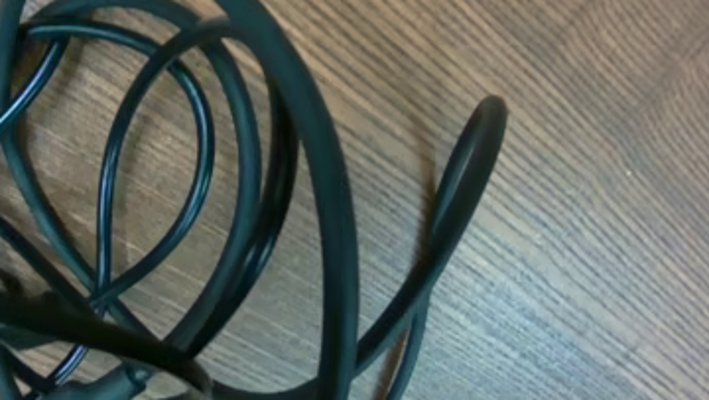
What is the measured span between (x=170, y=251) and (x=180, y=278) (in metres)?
0.01

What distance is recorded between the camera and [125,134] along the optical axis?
0.470ft

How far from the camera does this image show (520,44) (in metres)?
0.17

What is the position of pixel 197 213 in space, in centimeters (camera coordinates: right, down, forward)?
(-3.9, 0.3, 15.3)

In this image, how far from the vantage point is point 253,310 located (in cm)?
17.4

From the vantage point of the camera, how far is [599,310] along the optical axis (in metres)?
0.22

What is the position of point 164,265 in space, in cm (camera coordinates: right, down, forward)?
(-4.9, 1.7, 16.0)

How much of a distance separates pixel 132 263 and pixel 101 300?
12 mm

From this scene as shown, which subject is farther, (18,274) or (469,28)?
(469,28)

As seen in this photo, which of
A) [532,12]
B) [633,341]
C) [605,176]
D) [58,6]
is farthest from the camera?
[633,341]

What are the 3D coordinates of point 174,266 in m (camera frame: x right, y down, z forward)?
(-0.047, 0.017, 0.162)

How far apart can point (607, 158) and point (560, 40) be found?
0.04 metres

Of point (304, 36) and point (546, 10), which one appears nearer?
point (304, 36)

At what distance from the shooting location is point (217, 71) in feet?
0.46

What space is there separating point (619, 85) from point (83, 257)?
0.505 ft

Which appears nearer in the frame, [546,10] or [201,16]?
[201,16]

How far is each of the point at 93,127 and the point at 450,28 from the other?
9.2 cm

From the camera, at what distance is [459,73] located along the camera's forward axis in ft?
0.56

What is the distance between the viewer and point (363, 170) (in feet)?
0.56

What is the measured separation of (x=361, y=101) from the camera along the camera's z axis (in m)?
0.17

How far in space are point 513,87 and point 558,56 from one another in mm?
15

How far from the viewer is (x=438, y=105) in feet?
0.57

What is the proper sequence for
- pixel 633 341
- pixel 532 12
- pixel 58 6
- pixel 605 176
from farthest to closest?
pixel 633 341 > pixel 605 176 > pixel 532 12 > pixel 58 6
